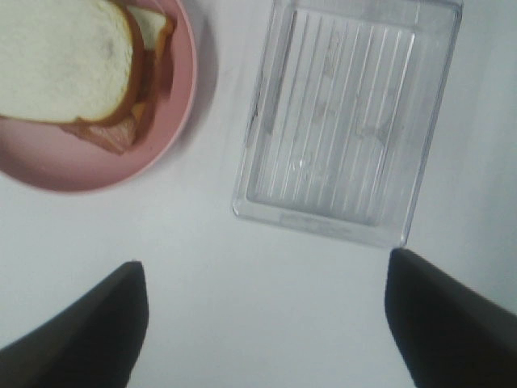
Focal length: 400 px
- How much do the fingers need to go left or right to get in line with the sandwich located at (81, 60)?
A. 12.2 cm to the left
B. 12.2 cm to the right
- A.
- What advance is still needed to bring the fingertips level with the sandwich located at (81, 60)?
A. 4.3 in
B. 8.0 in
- B.
